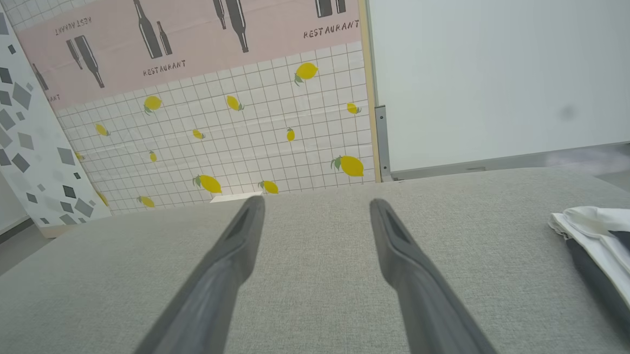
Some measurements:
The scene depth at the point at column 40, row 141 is 111.6 centimetres.
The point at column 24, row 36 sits 91.7 centimetres from the camera.
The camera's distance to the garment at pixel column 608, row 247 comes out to 23.9 centimetres.
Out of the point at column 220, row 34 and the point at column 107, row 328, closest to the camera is the point at column 107, row 328.
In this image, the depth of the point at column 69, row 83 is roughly 98.5 centimetres.
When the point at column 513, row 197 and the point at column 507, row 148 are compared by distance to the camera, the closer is the point at column 513, row 197.
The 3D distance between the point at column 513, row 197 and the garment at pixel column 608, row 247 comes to 13.9 centimetres.
